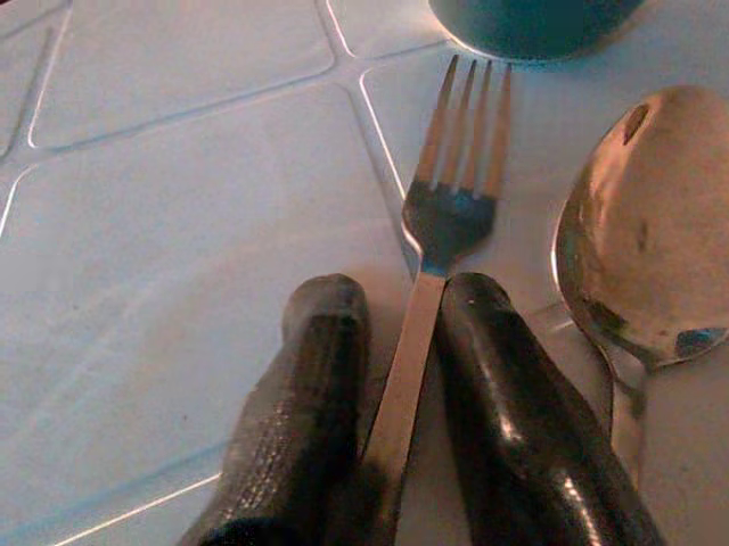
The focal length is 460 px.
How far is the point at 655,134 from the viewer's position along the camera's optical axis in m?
0.12

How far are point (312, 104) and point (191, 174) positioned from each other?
0.04m

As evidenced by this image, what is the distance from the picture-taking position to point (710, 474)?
3.26 inches

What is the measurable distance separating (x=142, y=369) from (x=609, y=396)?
10.0cm

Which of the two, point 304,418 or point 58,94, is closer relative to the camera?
point 304,418

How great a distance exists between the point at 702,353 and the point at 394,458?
6.8cm

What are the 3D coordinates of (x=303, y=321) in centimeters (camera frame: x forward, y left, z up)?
(7.9, 1.0, -1.0)

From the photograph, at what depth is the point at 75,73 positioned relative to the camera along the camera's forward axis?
157 millimetres

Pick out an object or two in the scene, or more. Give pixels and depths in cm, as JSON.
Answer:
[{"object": "steel spoon", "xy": [631, 240], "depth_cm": 10.2}]

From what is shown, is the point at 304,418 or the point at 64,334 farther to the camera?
the point at 64,334

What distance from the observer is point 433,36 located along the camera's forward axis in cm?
15.1

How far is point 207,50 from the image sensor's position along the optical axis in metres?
0.16

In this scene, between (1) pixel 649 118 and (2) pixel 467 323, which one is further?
(1) pixel 649 118

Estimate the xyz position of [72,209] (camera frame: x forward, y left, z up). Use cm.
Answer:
(12.6, 8.0, 1.5)

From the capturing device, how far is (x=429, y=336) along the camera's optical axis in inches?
3.54

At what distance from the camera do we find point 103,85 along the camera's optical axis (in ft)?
0.50

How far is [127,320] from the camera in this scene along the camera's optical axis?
109 millimetres

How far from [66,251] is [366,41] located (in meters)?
0.11
